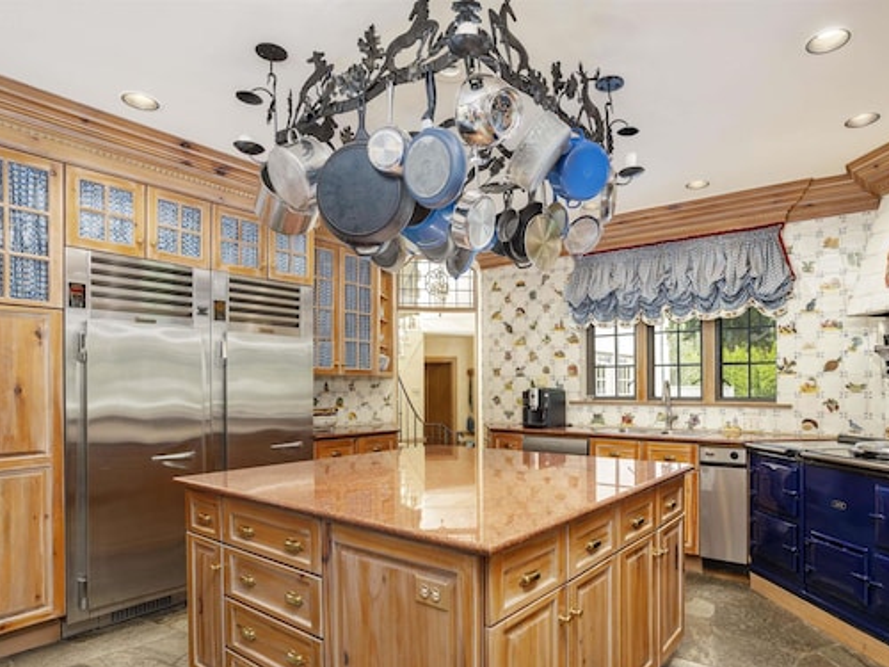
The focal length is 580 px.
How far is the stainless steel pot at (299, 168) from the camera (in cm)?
201.6
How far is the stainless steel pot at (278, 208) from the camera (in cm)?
230.1
